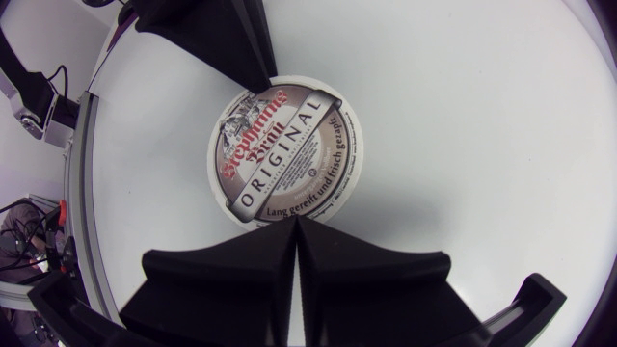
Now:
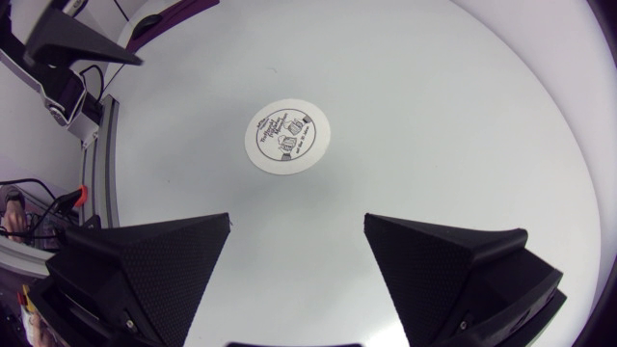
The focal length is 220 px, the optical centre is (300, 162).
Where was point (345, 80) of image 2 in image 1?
[365, 9]
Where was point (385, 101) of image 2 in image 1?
[436, 39]
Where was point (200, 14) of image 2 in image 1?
out of view
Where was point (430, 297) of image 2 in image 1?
on the gripper
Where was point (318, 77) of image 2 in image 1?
[320, 10]
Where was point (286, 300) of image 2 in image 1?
out of view
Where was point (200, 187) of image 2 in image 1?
[156, 201]
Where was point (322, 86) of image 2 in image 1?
[327, 21]
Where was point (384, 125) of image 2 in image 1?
[442, 80]
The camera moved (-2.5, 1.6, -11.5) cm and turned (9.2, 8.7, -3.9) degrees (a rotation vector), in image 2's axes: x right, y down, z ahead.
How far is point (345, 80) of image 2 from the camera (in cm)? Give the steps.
Match in image 1: (365, 9)
Lens distortion: too large to triangulate
Depth ~ 27.6 cm
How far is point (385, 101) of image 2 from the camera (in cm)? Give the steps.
Match in image 1: (436, 39)
Lens distortion: too large to triangulate
Depth ~ 25.6 cm
